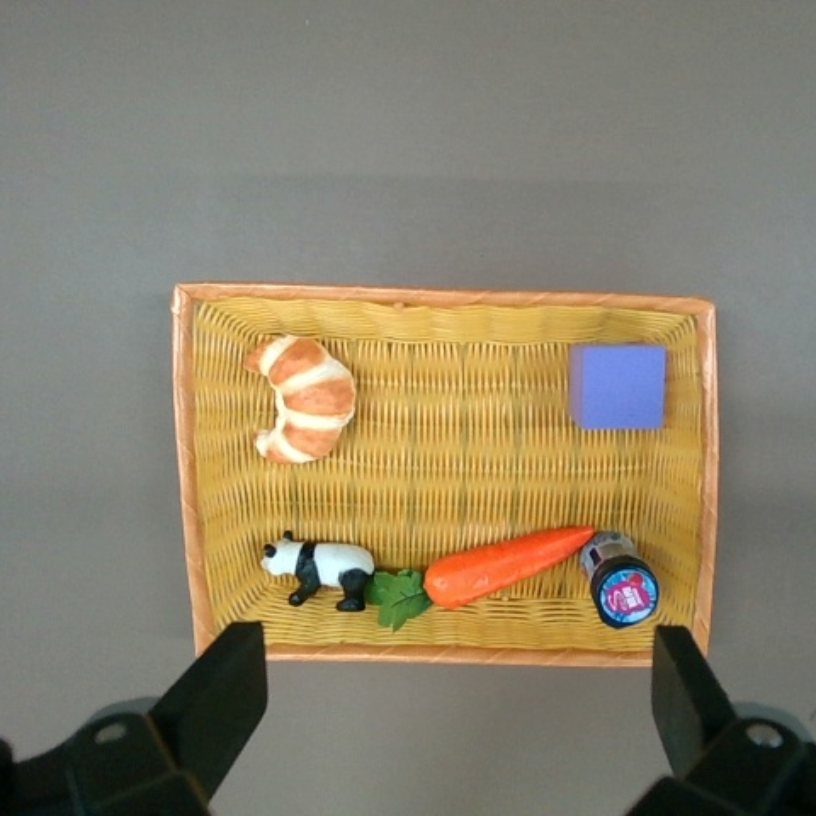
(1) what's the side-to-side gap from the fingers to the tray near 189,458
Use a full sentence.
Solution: The left/right gap between the gripper fingers and the tray near 189,458 measures 0.220 metres to the left.
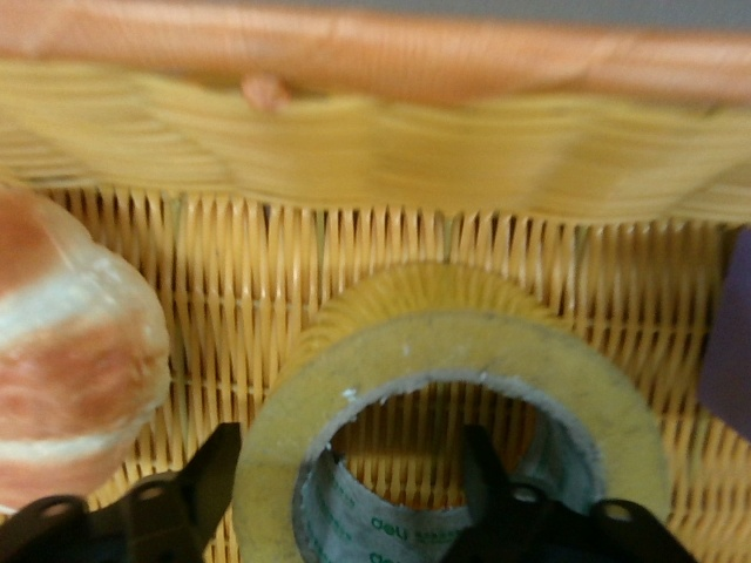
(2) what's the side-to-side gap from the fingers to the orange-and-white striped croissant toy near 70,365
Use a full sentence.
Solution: The left/right gap between the gripper fingers and the orange-and-white striped croissant toy near 70,365 measures 0.064 metres to the left.
